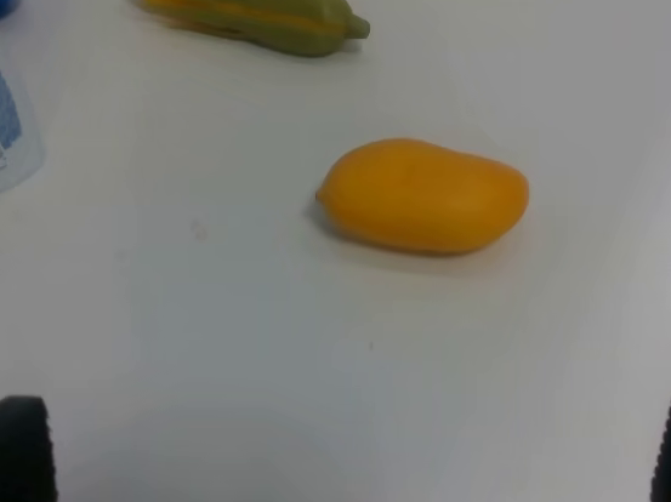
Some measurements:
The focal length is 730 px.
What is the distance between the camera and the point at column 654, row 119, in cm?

About 51.8 cm.

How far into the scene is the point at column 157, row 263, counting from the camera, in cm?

About 45.5 cm.

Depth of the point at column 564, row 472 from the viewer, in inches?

About 14.5 in.

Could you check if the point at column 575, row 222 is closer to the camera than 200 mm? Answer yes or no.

No.

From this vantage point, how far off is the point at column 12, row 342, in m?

About 0.425 m.

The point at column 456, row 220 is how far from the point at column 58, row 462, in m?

About 0.248 m.

